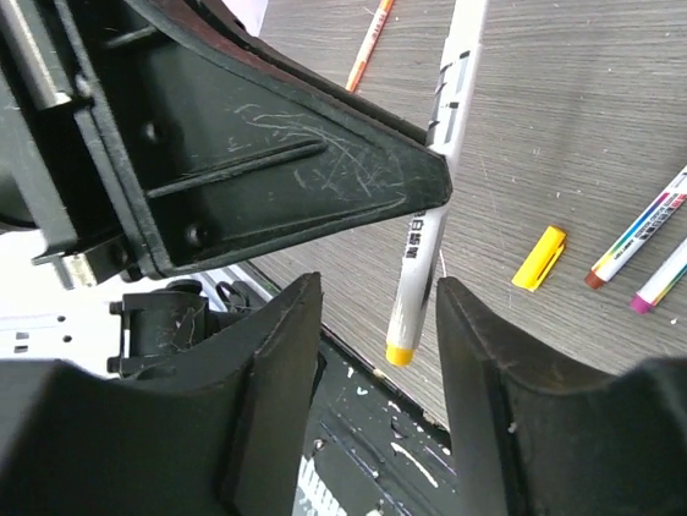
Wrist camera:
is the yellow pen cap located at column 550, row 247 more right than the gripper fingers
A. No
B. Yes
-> B.
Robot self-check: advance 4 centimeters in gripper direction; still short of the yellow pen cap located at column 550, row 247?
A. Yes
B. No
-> A.
